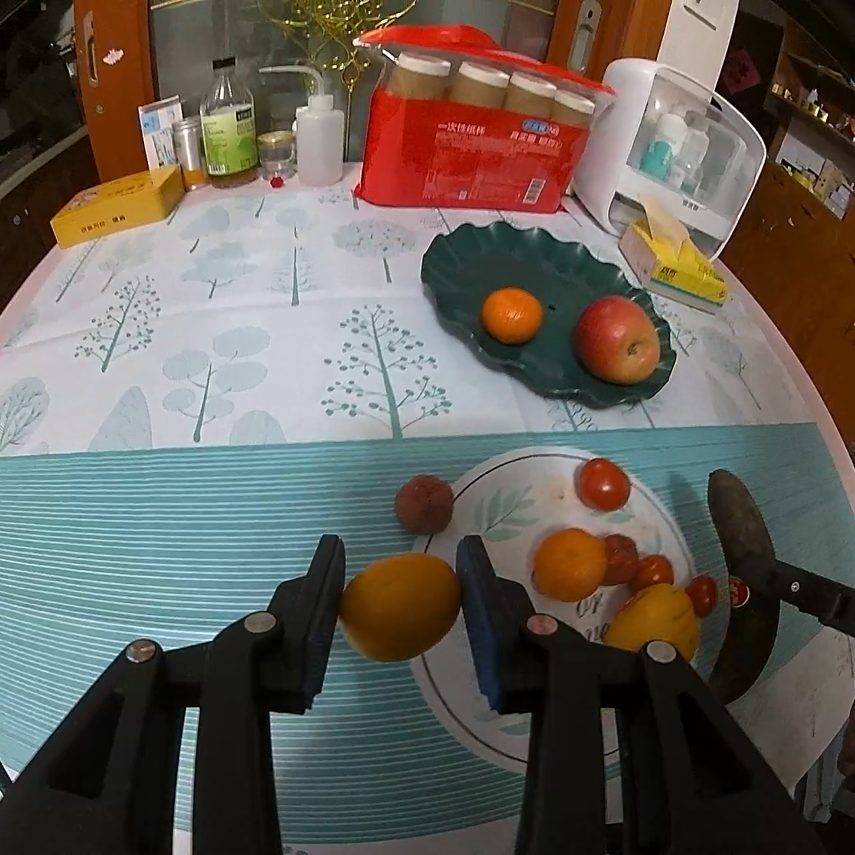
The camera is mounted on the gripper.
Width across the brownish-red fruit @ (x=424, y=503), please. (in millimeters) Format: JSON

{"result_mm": 31}

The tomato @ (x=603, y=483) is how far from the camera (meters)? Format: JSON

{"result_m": 0.220}

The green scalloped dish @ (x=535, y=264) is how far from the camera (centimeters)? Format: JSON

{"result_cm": 37.4}

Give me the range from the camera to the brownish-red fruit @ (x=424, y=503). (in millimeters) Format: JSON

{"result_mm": 202}

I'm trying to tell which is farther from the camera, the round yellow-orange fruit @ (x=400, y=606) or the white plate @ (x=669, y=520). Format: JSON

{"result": "white plate"}

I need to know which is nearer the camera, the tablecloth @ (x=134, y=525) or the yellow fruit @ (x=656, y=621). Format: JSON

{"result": "yellow fruit"}

